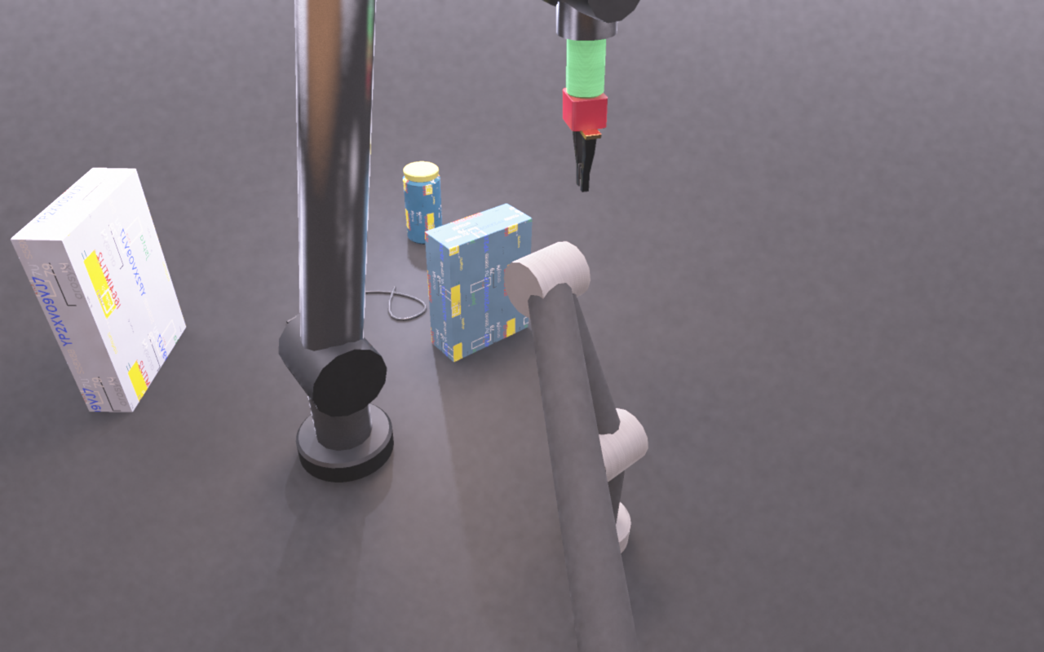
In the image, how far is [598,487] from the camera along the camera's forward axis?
0.598 meters

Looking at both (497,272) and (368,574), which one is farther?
(497,272)

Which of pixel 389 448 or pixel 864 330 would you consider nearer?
pixel 389 448

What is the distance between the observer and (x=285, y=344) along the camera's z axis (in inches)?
34.00

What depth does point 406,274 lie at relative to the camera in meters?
1.329

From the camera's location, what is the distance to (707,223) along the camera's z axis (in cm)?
152.2

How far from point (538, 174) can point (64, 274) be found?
3.499 ft

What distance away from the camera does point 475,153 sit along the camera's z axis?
5.890 feet

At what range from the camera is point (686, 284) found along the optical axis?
52.12 inches

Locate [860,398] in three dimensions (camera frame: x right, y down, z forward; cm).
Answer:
(51.4, 11.1, 107.7)

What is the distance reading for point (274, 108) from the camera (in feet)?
6.619

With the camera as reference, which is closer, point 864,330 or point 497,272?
point 497,272

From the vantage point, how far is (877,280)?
1.352 metres

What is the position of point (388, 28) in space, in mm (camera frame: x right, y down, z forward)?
(-518, -1155, 2754)

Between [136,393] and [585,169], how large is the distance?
716mm

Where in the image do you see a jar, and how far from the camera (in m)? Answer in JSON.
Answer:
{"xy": [422, 200], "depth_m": 1.357}

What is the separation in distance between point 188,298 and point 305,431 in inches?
18.34

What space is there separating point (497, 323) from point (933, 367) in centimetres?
70.7
